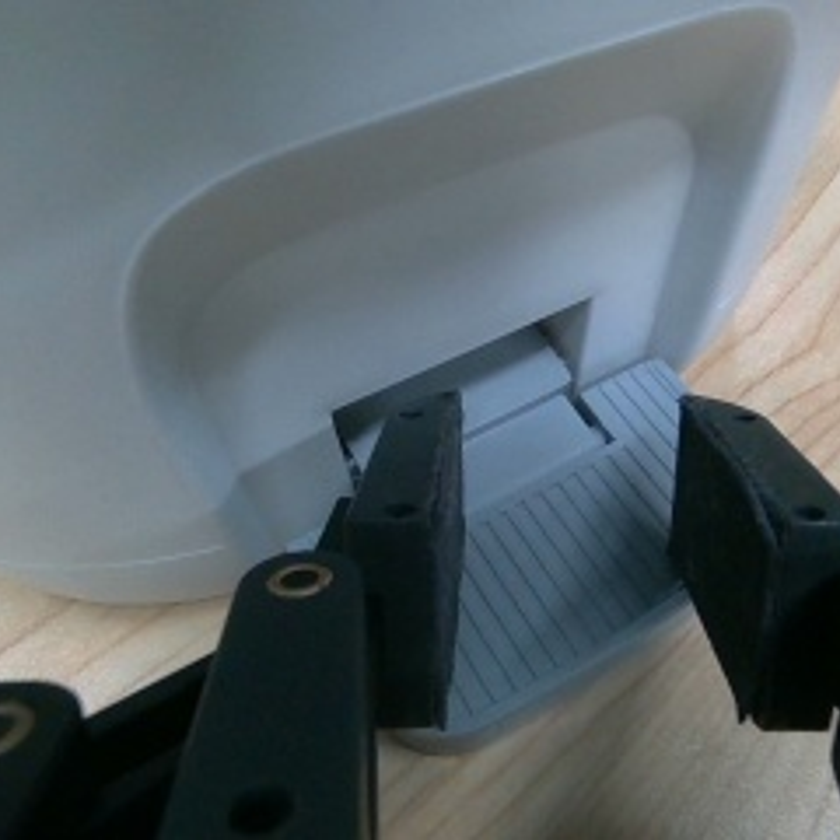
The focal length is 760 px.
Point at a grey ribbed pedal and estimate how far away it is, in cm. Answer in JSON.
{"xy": [572, 589], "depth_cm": 9.5}
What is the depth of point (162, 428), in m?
0.074
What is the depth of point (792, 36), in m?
0.077
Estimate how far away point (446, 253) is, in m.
0.086
